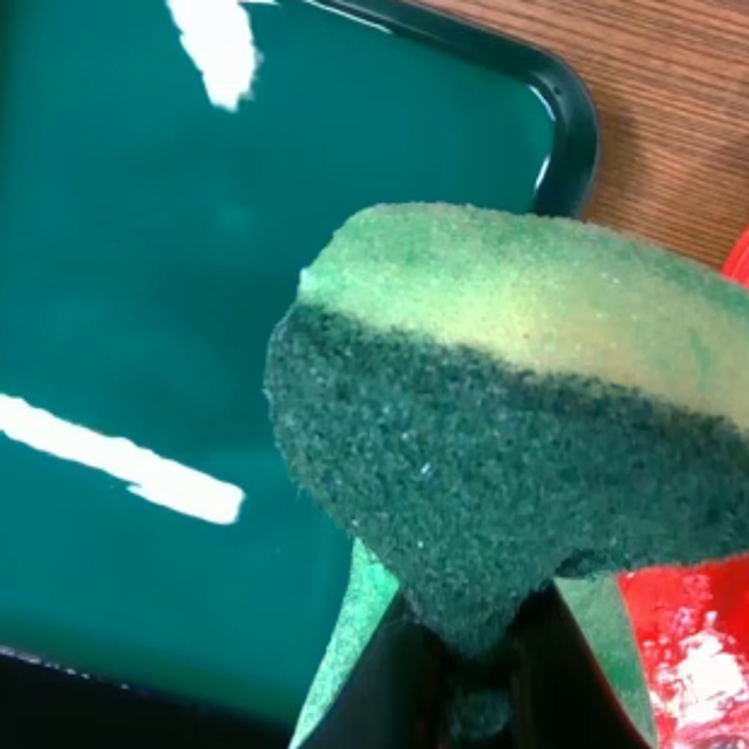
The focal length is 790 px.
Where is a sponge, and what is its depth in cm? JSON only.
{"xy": [537, 397], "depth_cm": 6.5}
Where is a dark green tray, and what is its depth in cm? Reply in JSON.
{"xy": [134, 97], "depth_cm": 23.1}
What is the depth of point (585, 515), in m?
0.069
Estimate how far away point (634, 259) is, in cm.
7.6
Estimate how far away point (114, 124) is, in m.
0.234
